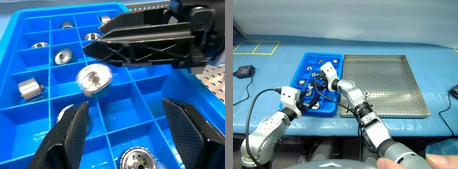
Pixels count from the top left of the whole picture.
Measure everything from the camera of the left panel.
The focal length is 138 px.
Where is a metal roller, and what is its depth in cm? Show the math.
Pixel: (94, 79)
Edge pixels: (79, 87), (108, 67)
Apparent size = √((108 − 79)² + (87 − 67)²) = 35 px
Real size ≈ 4.3 cm
Depth = focal length × real size / apparent size = 138 × 4.3 / 35 = 17.0 cm
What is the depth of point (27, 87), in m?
0.173
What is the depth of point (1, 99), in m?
0.152
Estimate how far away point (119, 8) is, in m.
0.269
